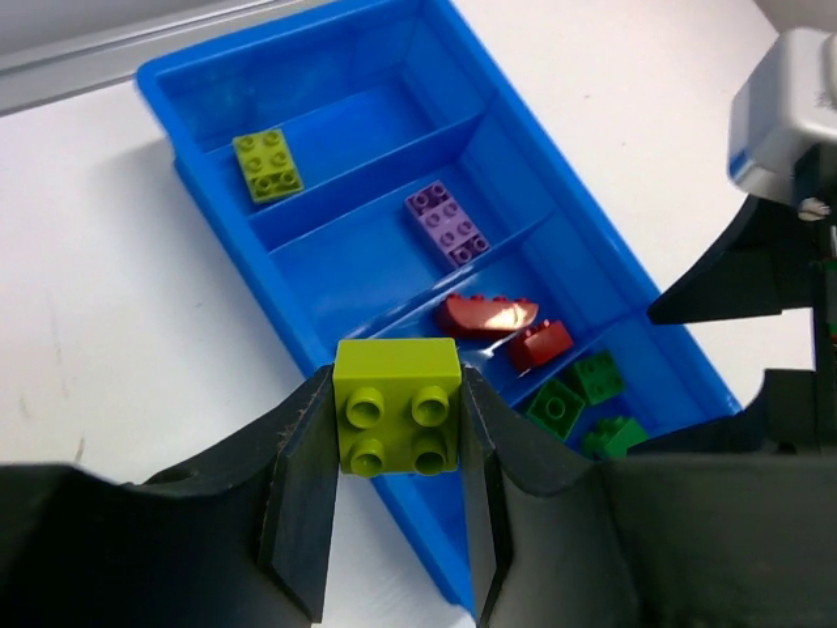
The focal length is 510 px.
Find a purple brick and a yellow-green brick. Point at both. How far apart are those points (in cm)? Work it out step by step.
Purple brick: pixel (432, 206), depth ≈ 35.6 cm
Yellow-green brick: pixel (396, 386), depth ≈ 12.5 cm
Gap across the image ≈ 9.4 cm
Depth gap = 35.6 − 12.5 = 23.1 cm
Total distance = √(gap across the image² + depth gap²) = √(9.4² + 23.1²) = 24.9 cm
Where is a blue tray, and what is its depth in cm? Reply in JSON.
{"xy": [387, 101], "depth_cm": 38.8}
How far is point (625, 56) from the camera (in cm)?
48.1
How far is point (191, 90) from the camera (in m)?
0.284
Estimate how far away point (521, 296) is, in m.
0.371
